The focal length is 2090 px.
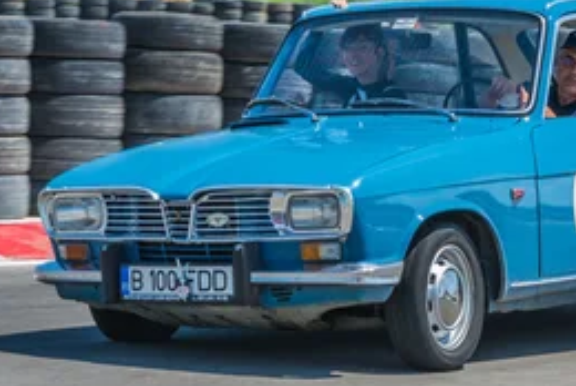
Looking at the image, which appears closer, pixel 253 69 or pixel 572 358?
pixel 572 358

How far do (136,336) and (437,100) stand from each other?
1.56 meters

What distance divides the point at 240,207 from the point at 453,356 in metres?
0.98

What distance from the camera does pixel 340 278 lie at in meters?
7.44

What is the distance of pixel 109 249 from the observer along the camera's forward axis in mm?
7936

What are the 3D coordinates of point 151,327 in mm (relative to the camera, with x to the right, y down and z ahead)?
(-559, 550, 8607)

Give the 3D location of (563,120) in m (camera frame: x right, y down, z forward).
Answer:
(1.11, -0.29, 8.40)

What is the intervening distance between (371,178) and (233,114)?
23.6 feet

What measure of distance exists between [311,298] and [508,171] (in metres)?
0.99

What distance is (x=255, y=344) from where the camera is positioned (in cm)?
857

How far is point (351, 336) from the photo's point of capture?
8890 millimetres

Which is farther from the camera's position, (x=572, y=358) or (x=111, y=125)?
(x=111, y=125)

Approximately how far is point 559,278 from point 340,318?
3.19 ft

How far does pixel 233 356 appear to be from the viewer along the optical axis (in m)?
8.25

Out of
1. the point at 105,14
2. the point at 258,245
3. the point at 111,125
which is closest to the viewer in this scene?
the point at 258,245

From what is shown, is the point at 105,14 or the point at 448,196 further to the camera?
the point at 105,14

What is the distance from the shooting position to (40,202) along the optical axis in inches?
332

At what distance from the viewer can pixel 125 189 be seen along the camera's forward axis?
311 inches

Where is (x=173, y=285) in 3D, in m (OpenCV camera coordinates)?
(-0.42, 0.34, 7.77)

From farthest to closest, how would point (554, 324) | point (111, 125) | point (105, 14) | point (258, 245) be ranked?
1. point (105, 14)
2. point (111, 125)
3. point (554, 324)
4. point (258, 245)

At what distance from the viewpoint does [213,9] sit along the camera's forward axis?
42090 millimetres

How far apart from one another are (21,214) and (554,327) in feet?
17.9

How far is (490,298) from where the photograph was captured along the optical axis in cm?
804
